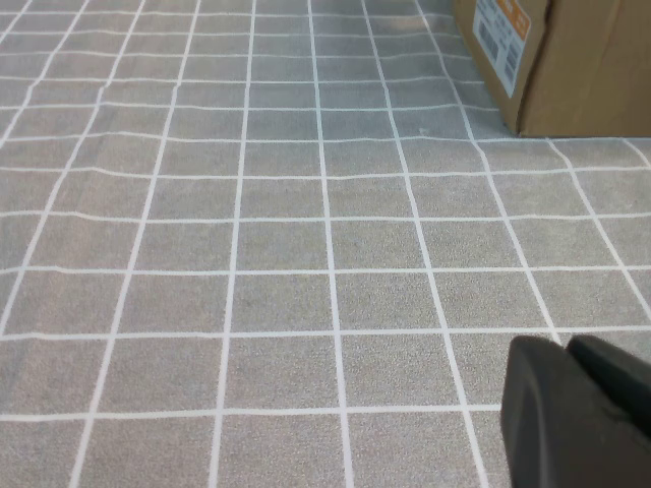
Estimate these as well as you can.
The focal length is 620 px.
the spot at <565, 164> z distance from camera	373mm.
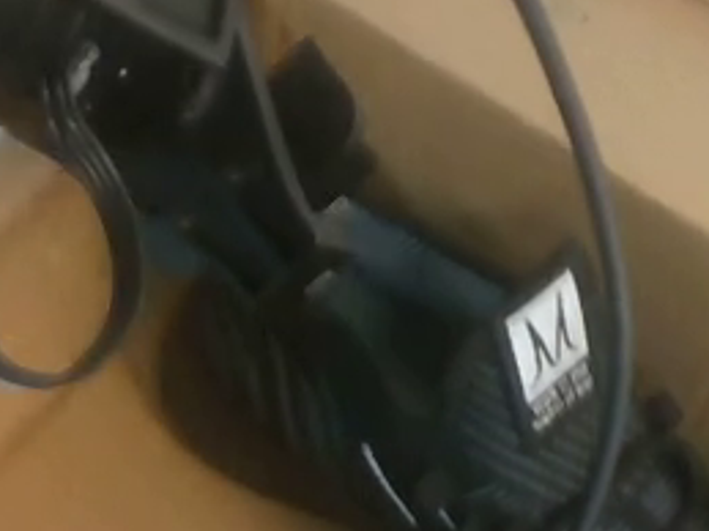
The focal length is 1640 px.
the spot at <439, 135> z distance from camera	489mm.
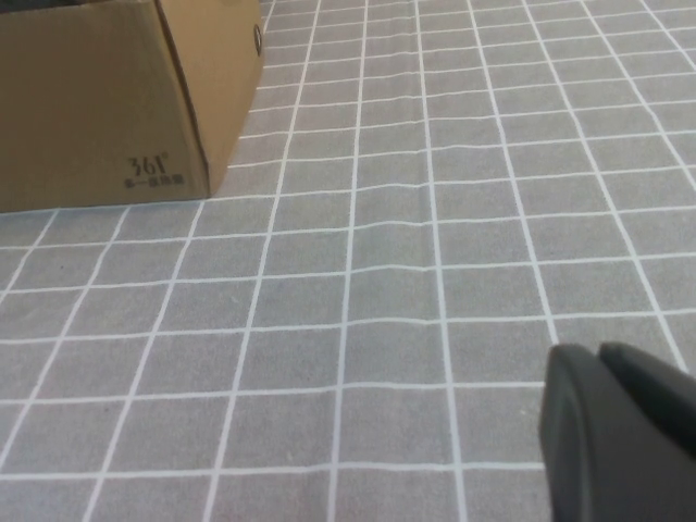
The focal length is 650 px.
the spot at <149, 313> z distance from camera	342mm.
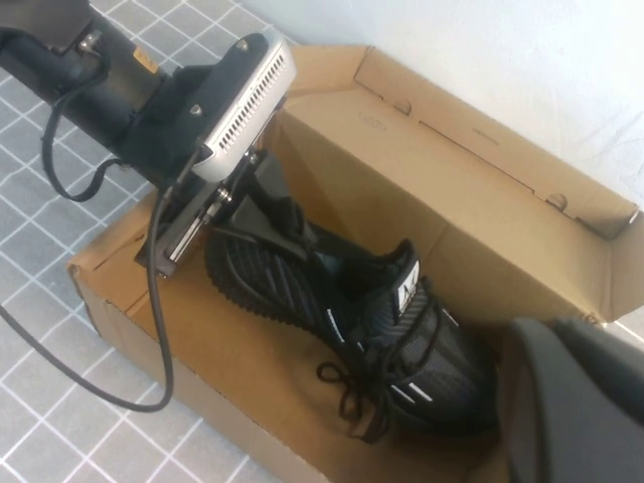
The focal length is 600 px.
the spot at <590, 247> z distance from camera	566mm.
